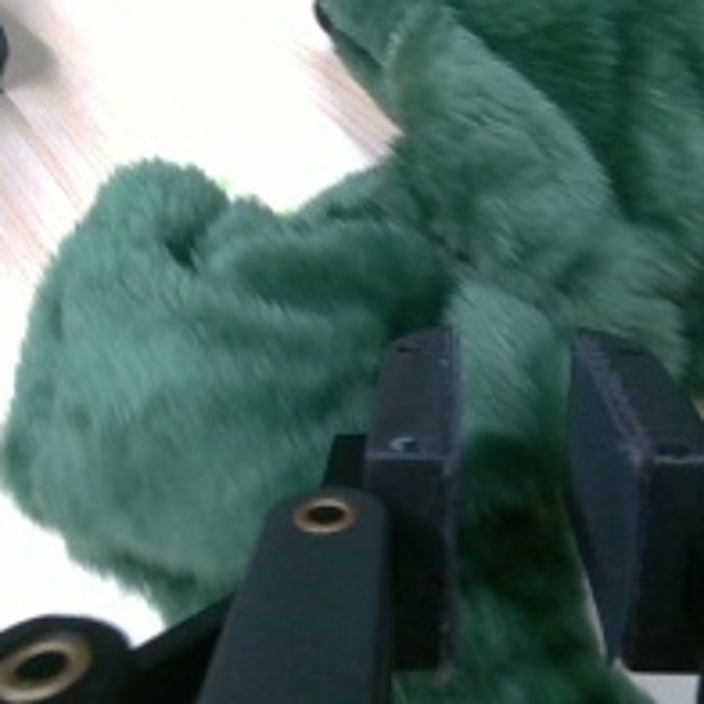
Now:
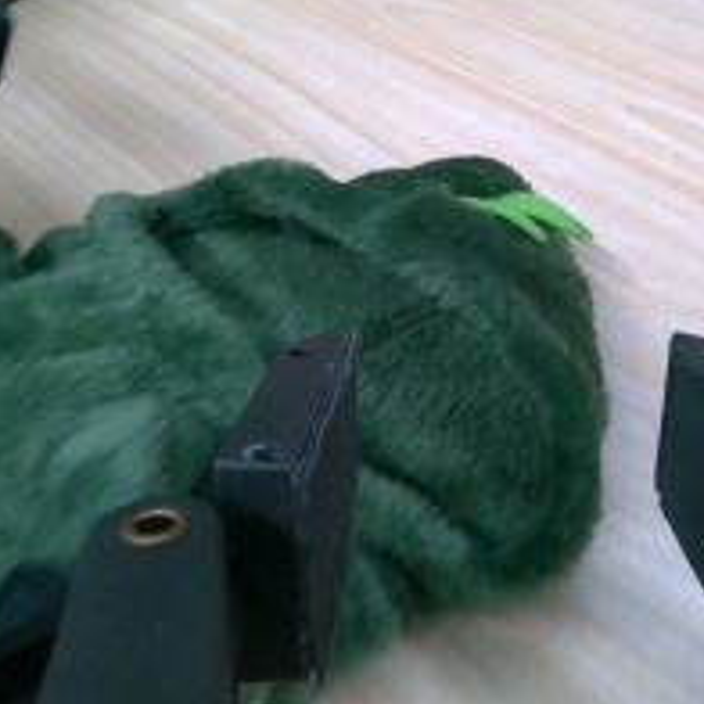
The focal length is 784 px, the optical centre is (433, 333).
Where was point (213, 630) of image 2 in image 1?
on the gripper
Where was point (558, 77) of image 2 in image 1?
out of view
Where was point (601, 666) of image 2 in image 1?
out of view
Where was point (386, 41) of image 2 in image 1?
out of view
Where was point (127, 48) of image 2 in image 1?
out of view
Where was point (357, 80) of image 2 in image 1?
out of view
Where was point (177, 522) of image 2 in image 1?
on the gripper
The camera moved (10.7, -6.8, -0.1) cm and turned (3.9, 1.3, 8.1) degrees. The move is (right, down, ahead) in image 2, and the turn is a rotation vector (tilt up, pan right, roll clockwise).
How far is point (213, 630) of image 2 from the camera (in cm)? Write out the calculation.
Same point in image 1: it moves with the camera, so can't triangulate
Depth: about 5.6 cm
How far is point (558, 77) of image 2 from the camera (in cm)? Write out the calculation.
Same point in image 1: out of view, so can't triangulate
Depth: about 24.7 cm
